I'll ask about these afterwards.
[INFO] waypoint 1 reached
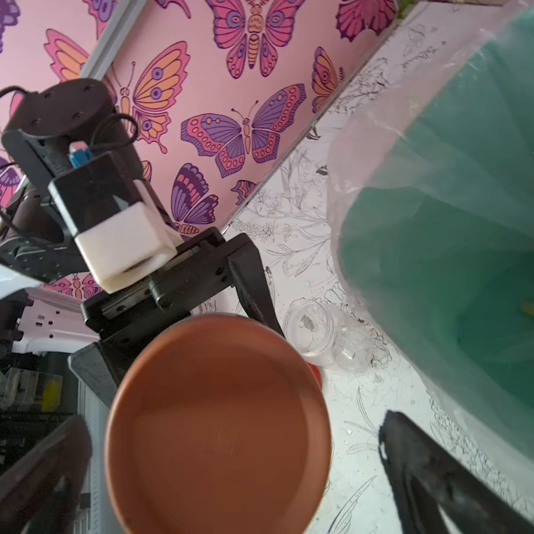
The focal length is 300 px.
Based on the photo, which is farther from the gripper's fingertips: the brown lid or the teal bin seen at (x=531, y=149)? teal bin
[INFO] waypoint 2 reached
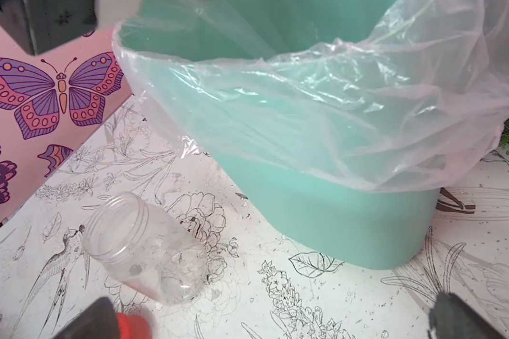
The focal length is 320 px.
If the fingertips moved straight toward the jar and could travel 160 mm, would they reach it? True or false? False
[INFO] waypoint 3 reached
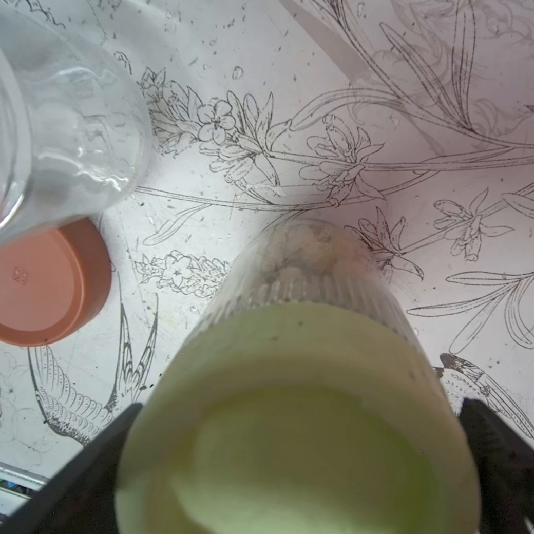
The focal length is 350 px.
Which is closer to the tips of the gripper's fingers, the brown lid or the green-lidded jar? green-lidded jar
